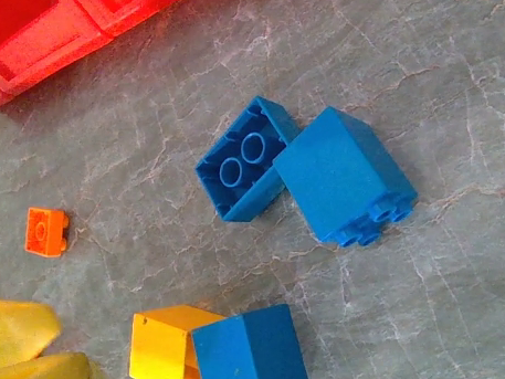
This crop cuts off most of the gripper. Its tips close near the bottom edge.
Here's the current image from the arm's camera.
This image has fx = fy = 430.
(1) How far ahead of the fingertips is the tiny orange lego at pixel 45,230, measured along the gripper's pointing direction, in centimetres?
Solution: 19.4 cm
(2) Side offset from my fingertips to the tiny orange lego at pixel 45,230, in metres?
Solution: 0.183 m left
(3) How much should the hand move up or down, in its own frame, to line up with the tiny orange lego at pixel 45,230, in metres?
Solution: 0.070 m down
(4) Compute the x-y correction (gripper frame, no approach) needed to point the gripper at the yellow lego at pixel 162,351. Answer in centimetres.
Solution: 6.7 cm left / 7.2 cm down
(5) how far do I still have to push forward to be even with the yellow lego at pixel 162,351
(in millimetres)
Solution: 82 mm
